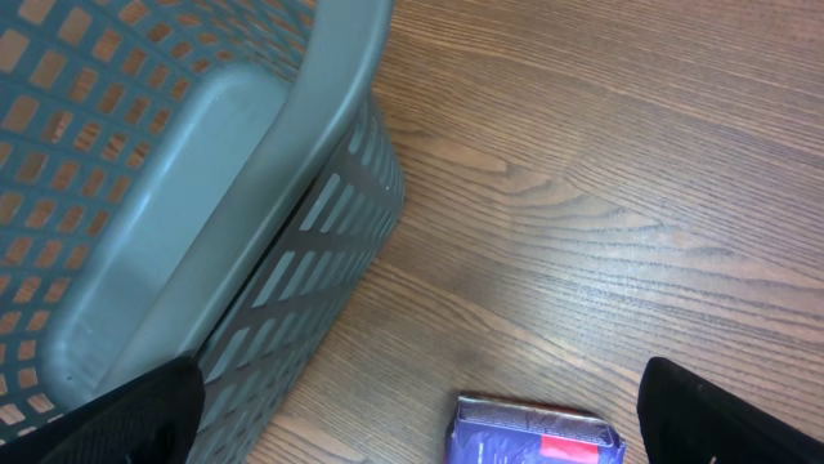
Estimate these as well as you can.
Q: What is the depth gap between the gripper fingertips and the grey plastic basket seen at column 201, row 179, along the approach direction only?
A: 309 millimetres
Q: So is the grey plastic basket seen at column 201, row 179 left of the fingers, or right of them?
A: left
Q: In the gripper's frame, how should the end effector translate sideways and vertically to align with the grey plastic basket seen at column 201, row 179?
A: left 204 millimetres and down 57 millimetres
